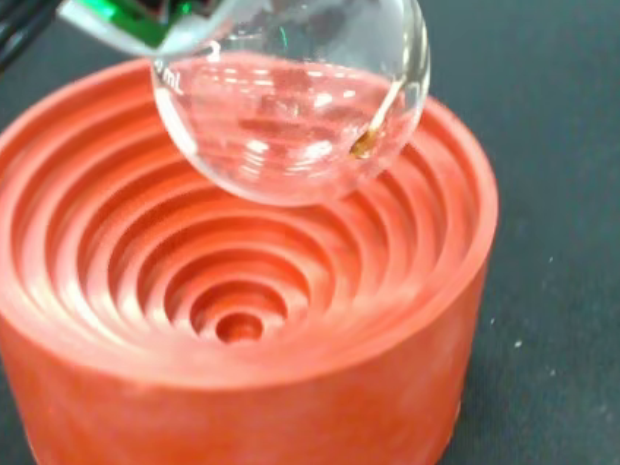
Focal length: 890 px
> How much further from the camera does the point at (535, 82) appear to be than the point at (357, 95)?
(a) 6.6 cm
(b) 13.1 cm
b
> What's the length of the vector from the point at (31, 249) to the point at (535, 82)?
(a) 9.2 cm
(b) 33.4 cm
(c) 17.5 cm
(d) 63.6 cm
c
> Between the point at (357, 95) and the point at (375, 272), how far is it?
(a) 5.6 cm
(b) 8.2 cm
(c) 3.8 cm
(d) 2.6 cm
c
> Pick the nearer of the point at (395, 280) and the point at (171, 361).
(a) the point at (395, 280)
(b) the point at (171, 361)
b
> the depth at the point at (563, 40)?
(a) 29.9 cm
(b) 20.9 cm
a
